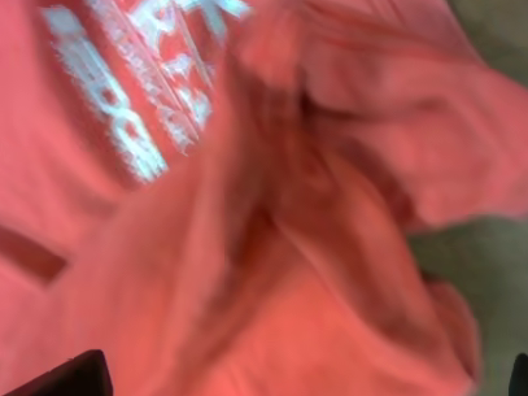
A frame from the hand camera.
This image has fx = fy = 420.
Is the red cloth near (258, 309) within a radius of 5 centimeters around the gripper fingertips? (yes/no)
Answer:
No
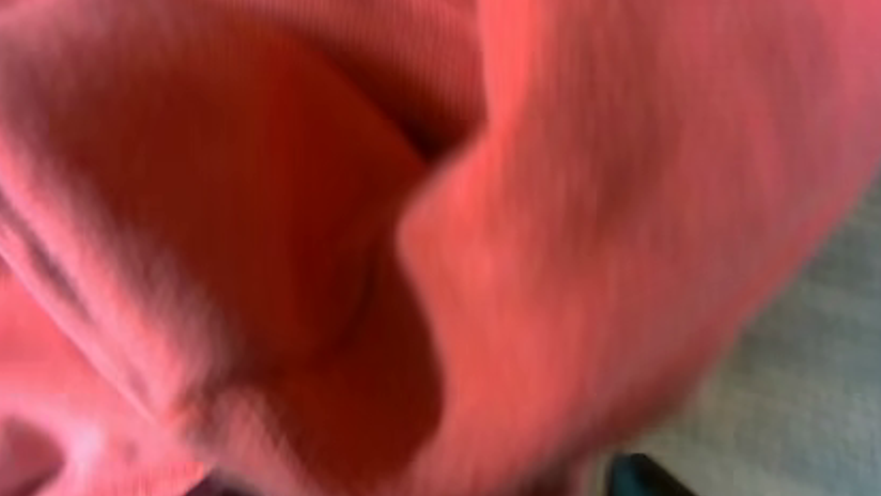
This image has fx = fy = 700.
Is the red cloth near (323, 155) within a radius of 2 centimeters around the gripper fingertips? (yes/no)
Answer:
No
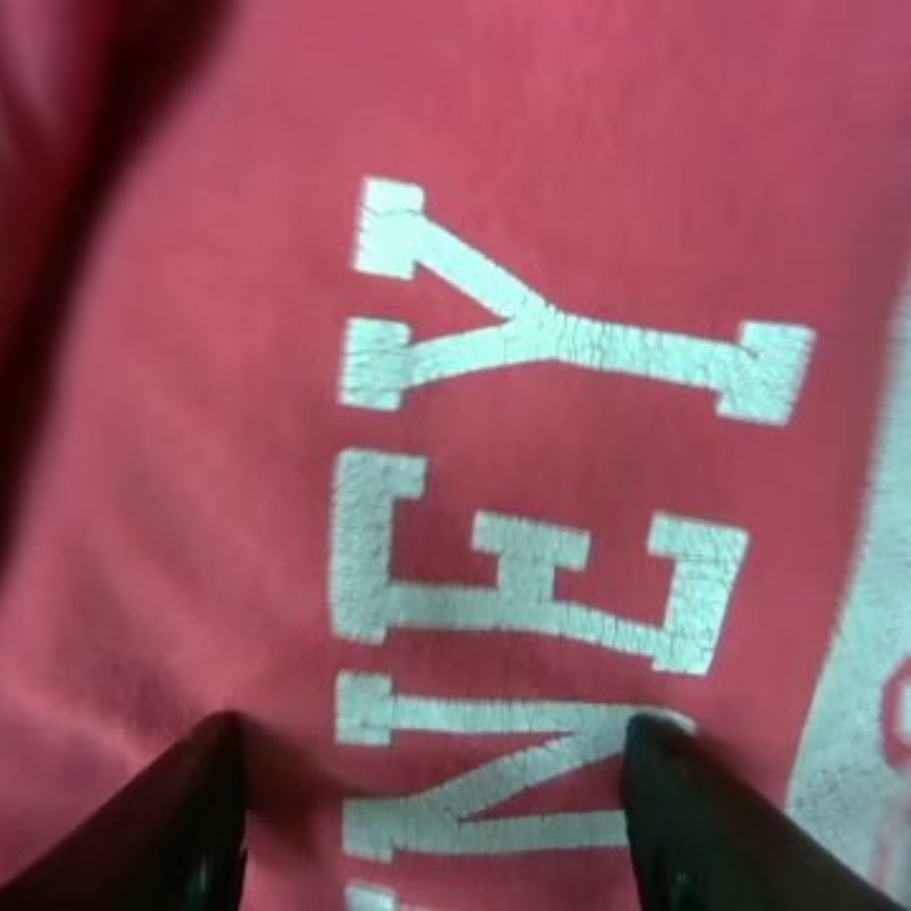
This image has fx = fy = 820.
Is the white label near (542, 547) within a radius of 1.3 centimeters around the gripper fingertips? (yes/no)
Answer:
No
